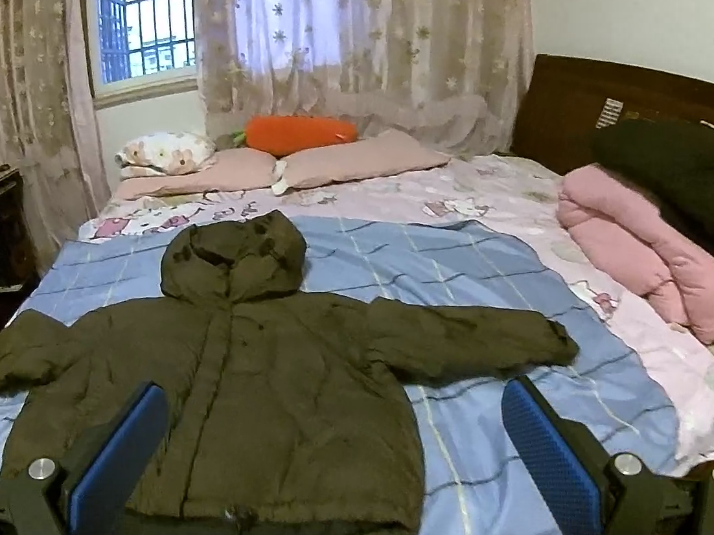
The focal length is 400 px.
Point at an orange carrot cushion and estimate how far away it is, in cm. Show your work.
Position in the image: (272, 134)
Endpoints: (245, 136), (357, 136)
Size in the image = 357 - 245 = 112 px
Real size ~ 50.4 cm
Distance from the camera = focal length * real size / size in the image = 400 * 50.4 / 112 = 180.0 cm
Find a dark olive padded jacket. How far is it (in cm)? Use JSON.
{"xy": [290, 456], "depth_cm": 44.4}
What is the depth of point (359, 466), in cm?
41.3
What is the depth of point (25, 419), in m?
0.443
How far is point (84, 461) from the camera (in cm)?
6.9
